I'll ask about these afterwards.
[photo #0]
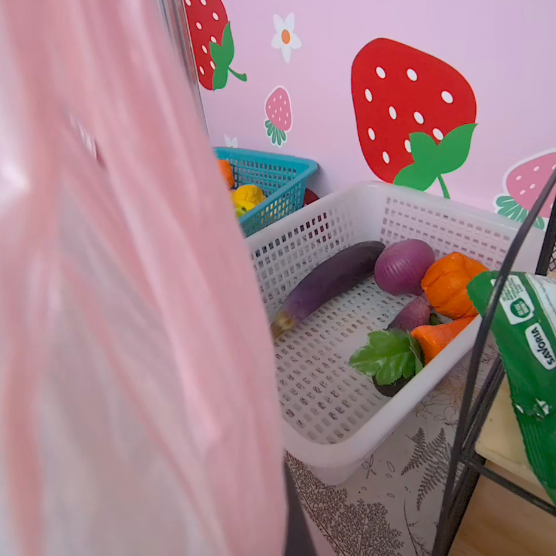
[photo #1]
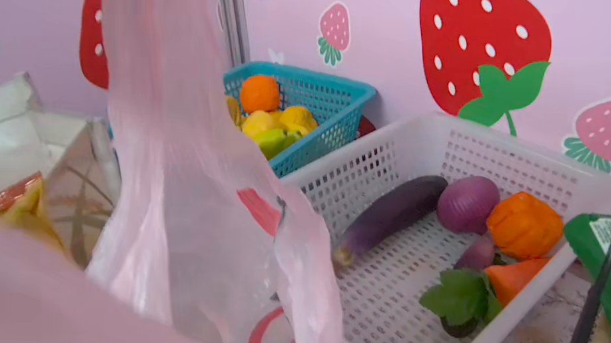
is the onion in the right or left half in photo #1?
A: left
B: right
B
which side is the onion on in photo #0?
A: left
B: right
B
